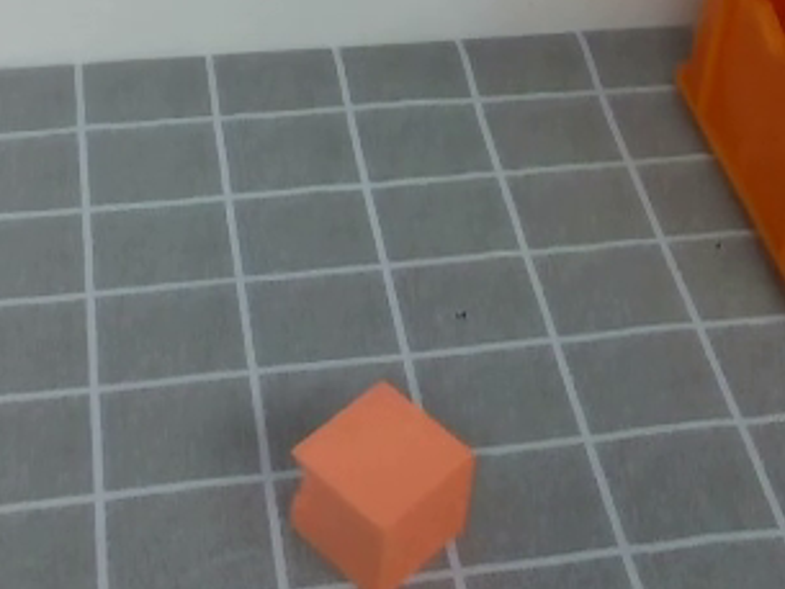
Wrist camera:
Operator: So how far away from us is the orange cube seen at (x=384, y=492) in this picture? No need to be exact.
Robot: 42 centimeters
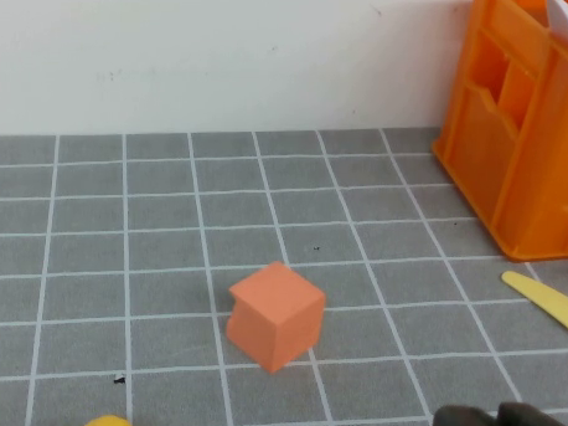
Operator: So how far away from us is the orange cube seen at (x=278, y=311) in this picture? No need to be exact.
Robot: 38 centimeters
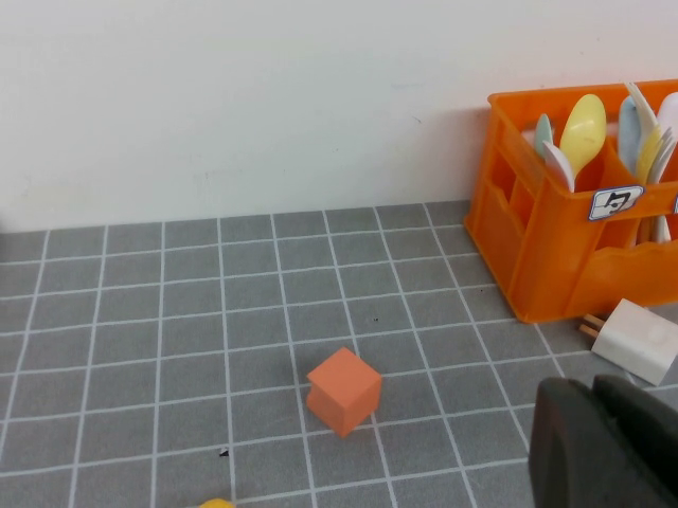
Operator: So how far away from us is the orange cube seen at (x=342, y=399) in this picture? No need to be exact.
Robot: 42 centimeters
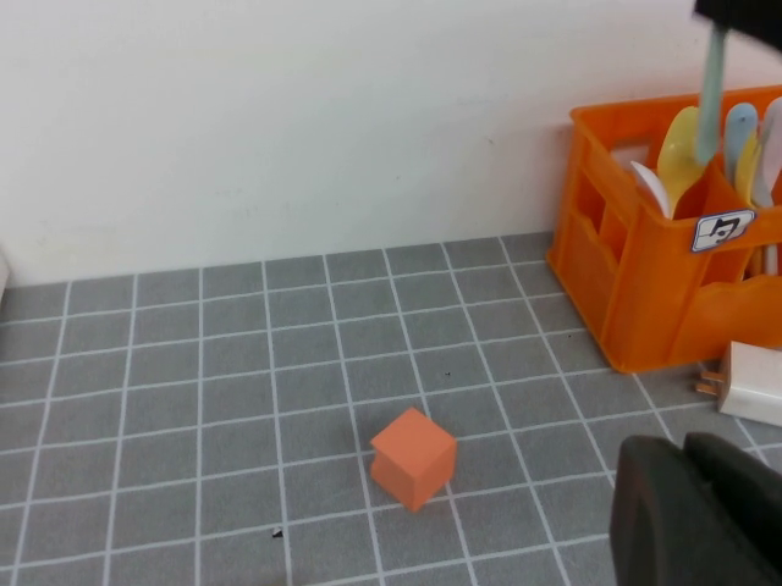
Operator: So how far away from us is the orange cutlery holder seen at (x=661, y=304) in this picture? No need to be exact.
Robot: 48 centimeters
